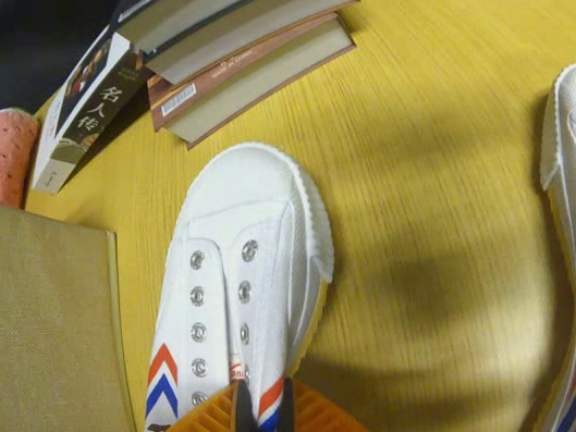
**Question:** depth of pixel (362, 405)
Options: 87 mm | 339 mm | 172 mm | 44 mm
**Answer:** 172 mm

**Question:** Give me the direct distance from pixel (448, 41) to pixel (370, 263).
Options: 322 mm | 530 mm | 195 mm | 118 mm
**Answer:** 195 mm

**Question:** How far apart, point to point, are pixel (244, 132) and pixel (291, 338)?
Options: 203 mm | 357 mm
**Answer:** 203 mm

**Question:** Range to pixel (244, 132)?
Options: 158 mm | 89 mm | 498 mm | 280 mm
**Answer:** 280 mm

**Question:** How far away from the viewer does pixel (33, 65) sit?
Options: 313 mm | 572 mm
**Answer:** 572 mm

**Question:** Say whether pixel (89, 106) sits closer to the lens than pixel (370, 263) does.
Options: Yes | No
**Answer:** No

